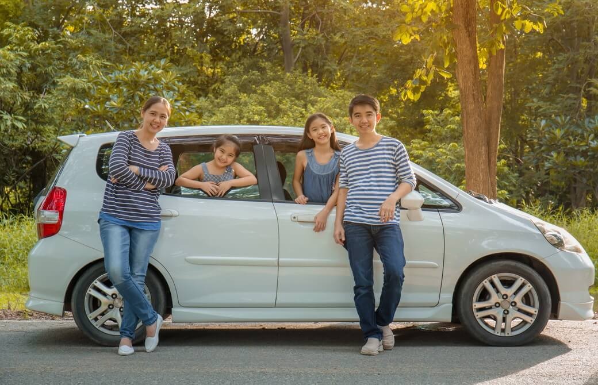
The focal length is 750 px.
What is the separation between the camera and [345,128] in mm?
15969

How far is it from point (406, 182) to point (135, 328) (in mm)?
2222

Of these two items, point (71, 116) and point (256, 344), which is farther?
point (71, 116)

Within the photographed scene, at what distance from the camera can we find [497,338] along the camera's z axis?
566 cm

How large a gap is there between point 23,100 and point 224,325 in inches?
437

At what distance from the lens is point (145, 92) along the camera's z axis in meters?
12.5

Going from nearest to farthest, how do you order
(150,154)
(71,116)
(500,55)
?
(150,154) < (500,55) < (71,116)

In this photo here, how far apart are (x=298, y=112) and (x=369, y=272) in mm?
12162

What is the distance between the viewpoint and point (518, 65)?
2216cm

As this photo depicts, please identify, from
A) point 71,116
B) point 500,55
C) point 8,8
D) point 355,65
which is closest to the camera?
point 500,55

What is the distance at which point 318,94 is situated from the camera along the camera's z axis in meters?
19.9

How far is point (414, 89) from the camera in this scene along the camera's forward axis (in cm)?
1000

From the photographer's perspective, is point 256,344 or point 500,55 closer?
point 256,344

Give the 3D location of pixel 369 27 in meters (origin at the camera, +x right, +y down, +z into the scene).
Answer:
(2.15, -5.02, 23.00)

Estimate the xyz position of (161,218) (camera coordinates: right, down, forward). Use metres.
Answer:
(-1.01, 0.19, 5.54)

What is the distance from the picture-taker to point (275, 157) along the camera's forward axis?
19.1 feet

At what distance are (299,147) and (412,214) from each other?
39.4 inches

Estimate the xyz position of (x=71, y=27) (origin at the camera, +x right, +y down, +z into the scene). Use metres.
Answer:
(-6.86, -4.97, 22.75)

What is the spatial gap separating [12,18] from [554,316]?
19.1 m

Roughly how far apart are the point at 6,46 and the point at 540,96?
1361 cm

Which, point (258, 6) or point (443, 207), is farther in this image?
point (258, 6)

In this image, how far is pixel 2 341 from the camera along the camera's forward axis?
231 inches

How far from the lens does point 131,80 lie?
1241 cm
